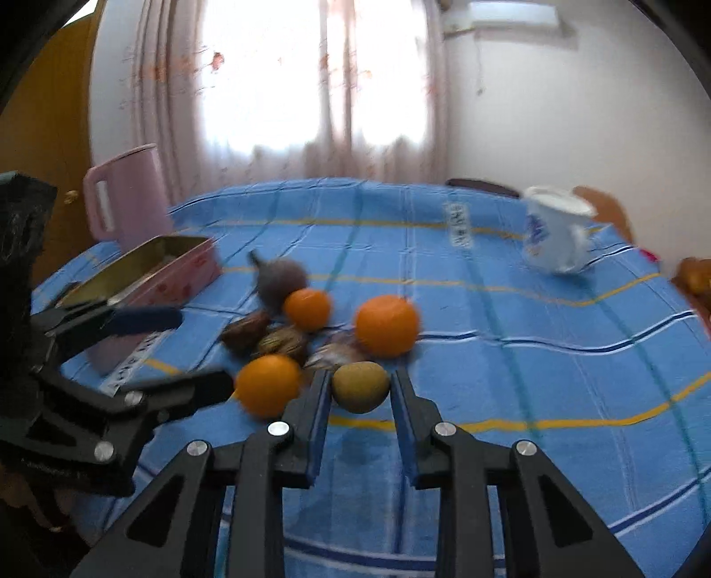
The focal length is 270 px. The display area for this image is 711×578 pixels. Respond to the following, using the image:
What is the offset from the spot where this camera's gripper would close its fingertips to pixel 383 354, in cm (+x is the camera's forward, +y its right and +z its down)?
(4.9, 1.6, -0.5)

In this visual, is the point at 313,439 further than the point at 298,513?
No

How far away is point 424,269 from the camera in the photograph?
0.292m

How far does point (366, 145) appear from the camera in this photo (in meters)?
1.526

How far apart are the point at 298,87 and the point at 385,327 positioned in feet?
4.795

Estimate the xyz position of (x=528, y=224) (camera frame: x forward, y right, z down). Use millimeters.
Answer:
(296, 223, -107)

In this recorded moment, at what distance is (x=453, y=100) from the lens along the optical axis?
6.056 feet

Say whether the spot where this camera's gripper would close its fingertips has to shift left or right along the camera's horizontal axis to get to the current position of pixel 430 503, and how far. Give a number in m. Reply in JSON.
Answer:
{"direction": "right", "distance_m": 0.033}

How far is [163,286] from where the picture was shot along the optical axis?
0.223 meters

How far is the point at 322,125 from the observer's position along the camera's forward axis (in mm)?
1221

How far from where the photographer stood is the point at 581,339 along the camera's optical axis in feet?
0.619

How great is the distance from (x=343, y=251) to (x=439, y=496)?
0.286 m

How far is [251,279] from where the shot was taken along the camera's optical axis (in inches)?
11.26

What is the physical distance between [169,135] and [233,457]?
1240mm

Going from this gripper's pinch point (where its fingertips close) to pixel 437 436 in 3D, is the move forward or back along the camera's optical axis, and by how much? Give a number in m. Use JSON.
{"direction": "back", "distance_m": 0.055}

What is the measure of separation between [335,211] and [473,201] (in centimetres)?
22.2

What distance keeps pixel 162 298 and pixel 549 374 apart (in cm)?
34.8

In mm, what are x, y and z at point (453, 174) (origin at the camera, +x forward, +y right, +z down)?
(2233, 894, -1239)

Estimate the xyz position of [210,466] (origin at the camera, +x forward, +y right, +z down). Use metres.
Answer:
(0.061, -0.043, 0.047)

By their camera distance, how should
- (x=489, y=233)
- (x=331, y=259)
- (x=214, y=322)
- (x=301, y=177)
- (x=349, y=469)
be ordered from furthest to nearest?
1. (x=301, y=177)
2. (x=489, y=233)
3. (x=331, y=259)
4. (x=214, y=322)
5. (x=349, y=469)

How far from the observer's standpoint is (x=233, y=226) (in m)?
0.442

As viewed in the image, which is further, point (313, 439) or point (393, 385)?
point (393, 385)

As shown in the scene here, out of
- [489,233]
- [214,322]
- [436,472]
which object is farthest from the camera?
[489,233]

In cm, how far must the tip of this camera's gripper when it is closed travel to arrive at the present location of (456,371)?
7.6

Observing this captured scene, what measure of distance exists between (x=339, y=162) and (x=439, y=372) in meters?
1.493

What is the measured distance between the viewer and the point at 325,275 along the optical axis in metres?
0.287

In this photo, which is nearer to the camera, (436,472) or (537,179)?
(436,472)
